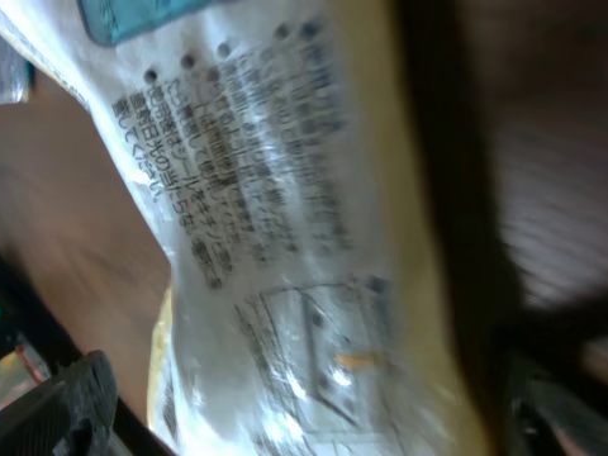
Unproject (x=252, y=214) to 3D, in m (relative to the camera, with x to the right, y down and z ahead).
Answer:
(-0.011, -0.003, 0.089)

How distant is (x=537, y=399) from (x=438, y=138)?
0.172ft

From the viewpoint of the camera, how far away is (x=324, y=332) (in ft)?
0.300

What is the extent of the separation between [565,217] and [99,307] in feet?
0.981

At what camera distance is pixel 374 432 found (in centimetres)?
9.4

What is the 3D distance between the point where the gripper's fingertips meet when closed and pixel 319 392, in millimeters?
8

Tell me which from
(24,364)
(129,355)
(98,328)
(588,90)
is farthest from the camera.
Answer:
(24,364)

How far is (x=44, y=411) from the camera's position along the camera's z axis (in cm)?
6.5

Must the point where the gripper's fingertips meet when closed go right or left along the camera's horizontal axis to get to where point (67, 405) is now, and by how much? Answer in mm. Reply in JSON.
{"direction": "left", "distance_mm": 38}

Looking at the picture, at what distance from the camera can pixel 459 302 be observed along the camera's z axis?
0.100 metres

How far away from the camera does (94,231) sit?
9.31 inches

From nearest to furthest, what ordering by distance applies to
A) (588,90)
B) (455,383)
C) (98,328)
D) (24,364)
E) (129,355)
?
(588,90) < (455,383) < (129,355) < (98,328) < (24,364)

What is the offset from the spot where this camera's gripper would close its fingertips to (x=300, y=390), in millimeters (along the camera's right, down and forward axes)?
(3, 4, 3)

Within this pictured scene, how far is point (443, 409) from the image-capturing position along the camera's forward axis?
0.296 feet

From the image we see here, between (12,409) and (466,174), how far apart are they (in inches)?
3.68

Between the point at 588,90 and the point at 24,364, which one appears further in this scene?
the point at 24,364

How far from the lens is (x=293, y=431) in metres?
0.103

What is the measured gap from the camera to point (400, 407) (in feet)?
0.298

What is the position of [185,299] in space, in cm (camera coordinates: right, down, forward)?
(-3.1, 1.9, 10.7)

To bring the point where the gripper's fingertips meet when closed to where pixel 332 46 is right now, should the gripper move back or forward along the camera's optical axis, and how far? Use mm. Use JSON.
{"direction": "back", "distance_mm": 23}

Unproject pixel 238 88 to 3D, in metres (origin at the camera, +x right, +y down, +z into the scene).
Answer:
(-0.013, -0.027, 0.079)

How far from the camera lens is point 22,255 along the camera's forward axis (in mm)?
391

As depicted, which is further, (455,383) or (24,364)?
(24,364)

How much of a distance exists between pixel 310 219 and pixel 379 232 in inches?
0.54

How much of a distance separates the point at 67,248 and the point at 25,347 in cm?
23.5

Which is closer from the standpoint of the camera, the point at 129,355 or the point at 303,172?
the point at 303,172

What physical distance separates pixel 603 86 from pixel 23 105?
27.0cm
